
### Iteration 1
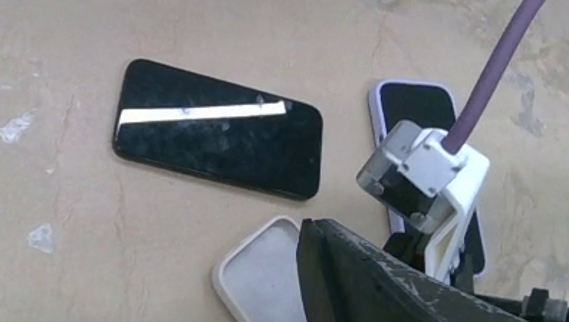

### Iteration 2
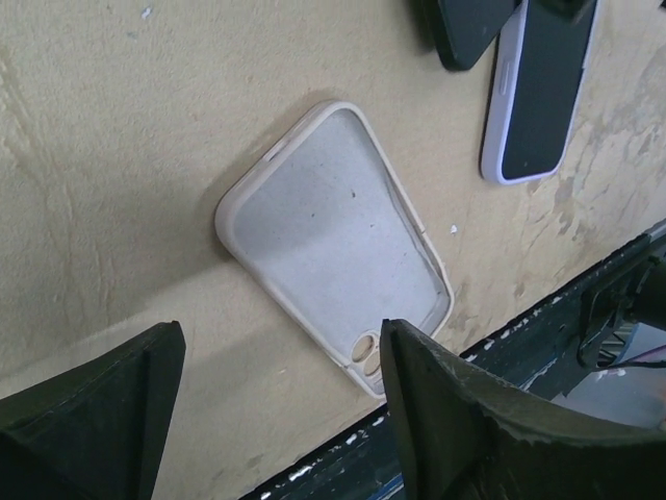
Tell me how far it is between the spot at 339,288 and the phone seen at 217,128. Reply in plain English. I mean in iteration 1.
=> Measured in 3D, the distance from the spot at 339,288 to the phone seen at 217,128 is 11.4 inches.
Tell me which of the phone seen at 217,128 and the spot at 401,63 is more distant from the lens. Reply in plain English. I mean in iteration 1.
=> Of the two, the phone seen at 217,128 and the spot at 401,63, the farther is the spot at 401,63.
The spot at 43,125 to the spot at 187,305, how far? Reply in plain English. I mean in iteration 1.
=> The spot at 43,125 and the spot at 187,305 are 5.6 inches apart.
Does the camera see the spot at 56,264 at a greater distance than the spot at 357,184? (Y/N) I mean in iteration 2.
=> N
